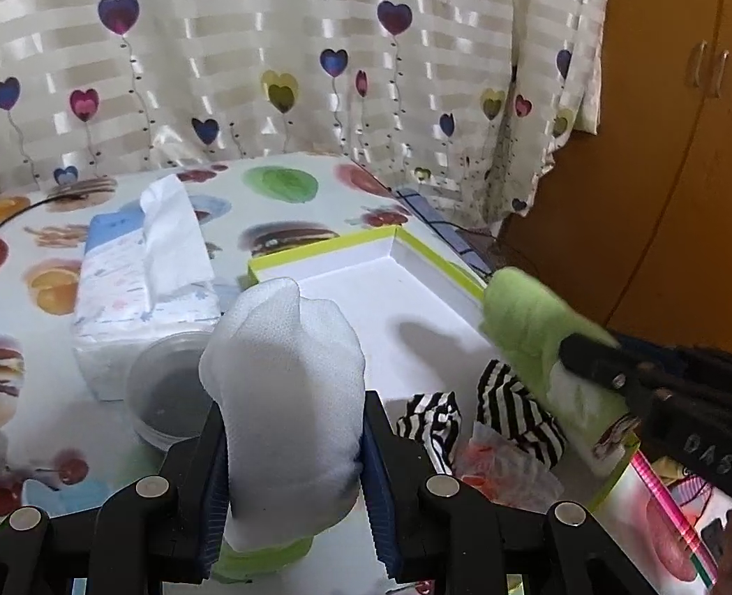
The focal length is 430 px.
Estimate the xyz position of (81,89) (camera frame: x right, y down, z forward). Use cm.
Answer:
(-38.5, -29.7, 45.4)

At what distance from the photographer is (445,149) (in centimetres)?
85.1

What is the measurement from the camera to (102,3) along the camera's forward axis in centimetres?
41.4

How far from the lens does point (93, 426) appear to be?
214mm

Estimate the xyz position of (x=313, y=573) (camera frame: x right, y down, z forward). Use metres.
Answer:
(-0.021, 0.139, 0.184)

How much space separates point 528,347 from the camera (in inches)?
8.64

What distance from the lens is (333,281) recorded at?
0.36 m

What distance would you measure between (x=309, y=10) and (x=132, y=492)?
0.67m

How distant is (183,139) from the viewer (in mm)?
600

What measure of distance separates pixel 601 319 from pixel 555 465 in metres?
0.85

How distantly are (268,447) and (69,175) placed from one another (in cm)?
60.9

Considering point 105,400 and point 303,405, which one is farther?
point 105,400

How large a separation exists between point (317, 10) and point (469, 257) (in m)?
0.49

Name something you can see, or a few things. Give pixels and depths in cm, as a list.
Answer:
- white sock (284, 378): 9.0 cm

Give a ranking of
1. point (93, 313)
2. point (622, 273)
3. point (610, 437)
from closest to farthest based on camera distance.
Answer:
point (610, 437)
point (93, 313)
point (622, 273)

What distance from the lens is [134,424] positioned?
0.549 feet

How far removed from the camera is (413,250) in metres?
0.39

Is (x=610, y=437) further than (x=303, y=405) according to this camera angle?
Yes
